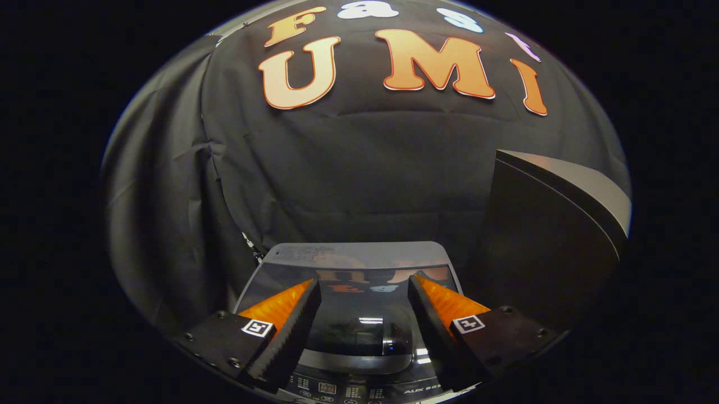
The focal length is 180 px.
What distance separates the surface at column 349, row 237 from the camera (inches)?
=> 27.4 in
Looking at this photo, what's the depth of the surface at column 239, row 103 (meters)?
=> 0.463 m
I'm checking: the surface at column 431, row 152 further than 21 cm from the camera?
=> Yep
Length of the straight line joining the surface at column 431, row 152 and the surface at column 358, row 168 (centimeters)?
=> 22.7 cm
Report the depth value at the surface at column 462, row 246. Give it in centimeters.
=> 65.1 cm
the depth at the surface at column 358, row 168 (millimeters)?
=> 546 mm
